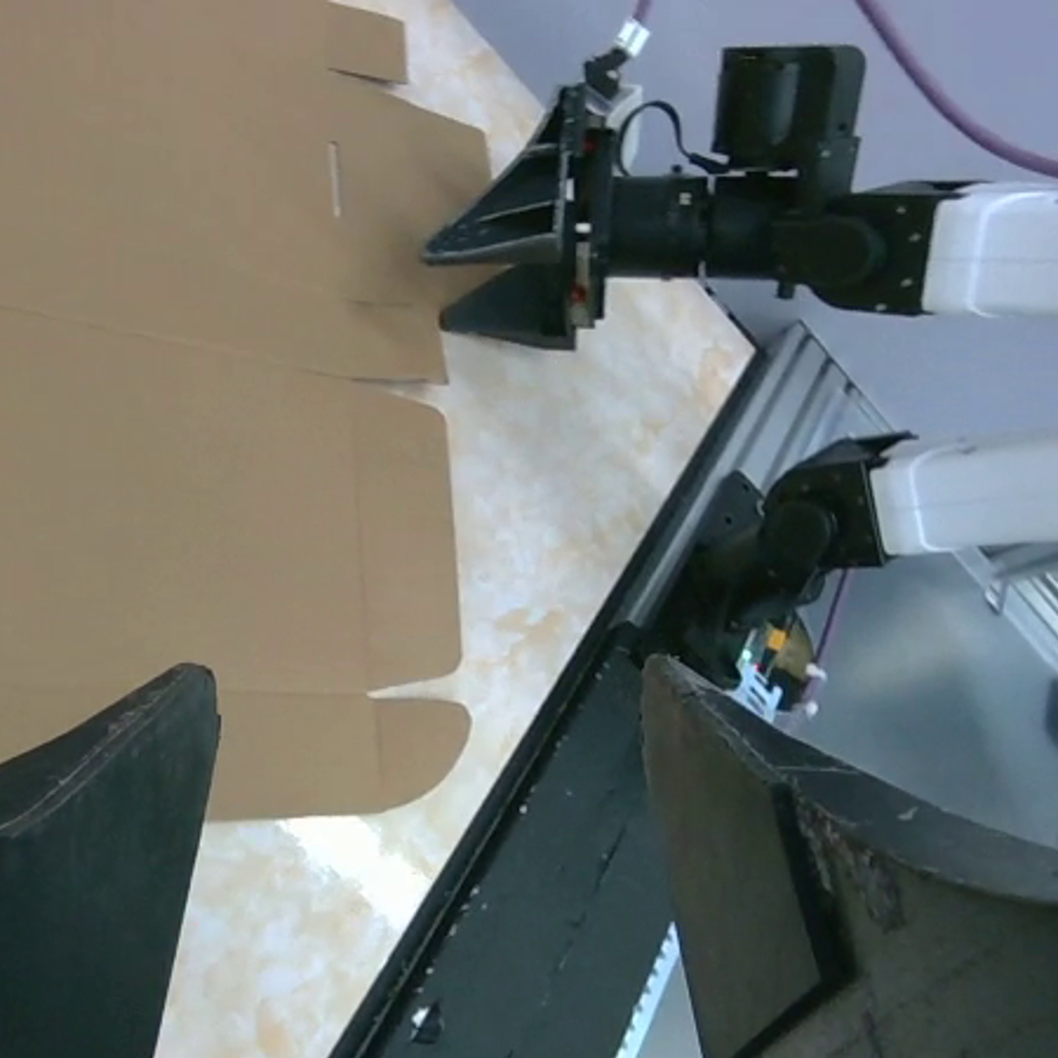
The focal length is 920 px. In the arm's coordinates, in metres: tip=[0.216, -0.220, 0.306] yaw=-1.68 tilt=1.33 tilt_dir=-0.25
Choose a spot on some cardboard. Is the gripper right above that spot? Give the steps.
Cardboard: pixel (17, 459)
Going straight down, the gripper lands at: (92, 864)
Offset right in the picture: about -0.059 m
Offset up in the picture: about 0.175 m
Picture right, in the arm's axes = (cos(yaw), sin(yaw)) = (cos(-1.68), sin(-1.68)) = (-0.109, -0.994)
Picture up, in the arm's axes = (-sin(yaw), cos(yaw)) = (0.994, -0.109)
Move = offset right * picture right + offset up * picture up = -0.059 * (-0.109, -0.994) + 0.175 * (0.994, -0.109) = (0.180, 0.040) m
New position = tip + move = (0.216, -0.220) + (0.180, 0.040) = (0.396, -0.180) m
Distance to move = sqrt(0.180^2 + 0.040^2) = 0.184 m
Lined up (within 0.02 m)? 0.184 >= 0.02, so no
